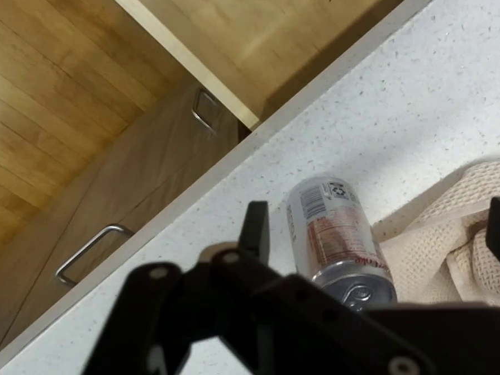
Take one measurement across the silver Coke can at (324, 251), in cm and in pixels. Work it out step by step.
True size ≈ 5.2 cm
Endpoints: (295, 264), (371, 231)
Apparent size = sqrt((371 - 295)^2 + (264 - 231)^2) = 83 px
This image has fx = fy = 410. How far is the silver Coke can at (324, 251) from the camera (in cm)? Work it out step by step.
Depth = focal length * true size / apparent size = 410 * 5.2 / 83 = 25.7 cm
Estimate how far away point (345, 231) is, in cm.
24.9
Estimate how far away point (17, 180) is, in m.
1.16
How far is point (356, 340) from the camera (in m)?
0.08
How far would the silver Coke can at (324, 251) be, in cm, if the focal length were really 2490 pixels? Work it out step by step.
Depth = focal length * true size / apparent size = 2490 * 5.2 / 83 = 156.0 cm
